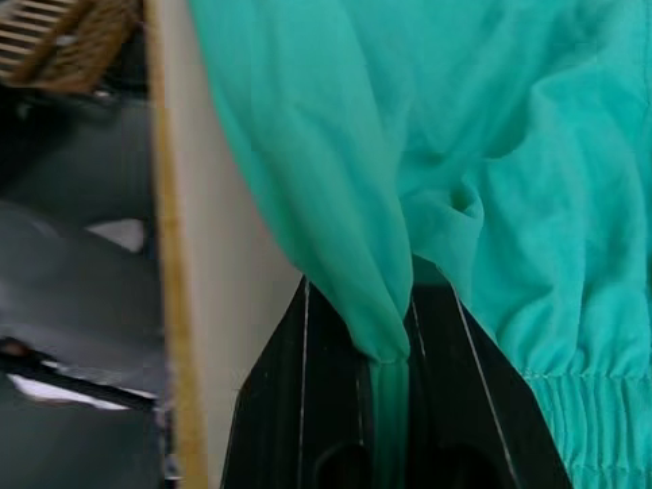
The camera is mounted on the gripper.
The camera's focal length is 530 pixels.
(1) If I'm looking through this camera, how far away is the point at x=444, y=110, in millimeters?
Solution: 139 mm
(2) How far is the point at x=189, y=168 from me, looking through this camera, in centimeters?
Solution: 14.7 cm
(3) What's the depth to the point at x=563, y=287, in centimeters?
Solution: 10.8 cm
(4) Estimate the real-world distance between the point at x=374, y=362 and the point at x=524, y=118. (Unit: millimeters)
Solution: 91 mm
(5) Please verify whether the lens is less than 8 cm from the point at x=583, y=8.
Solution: no
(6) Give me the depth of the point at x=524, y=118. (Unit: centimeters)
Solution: 13.2 cm
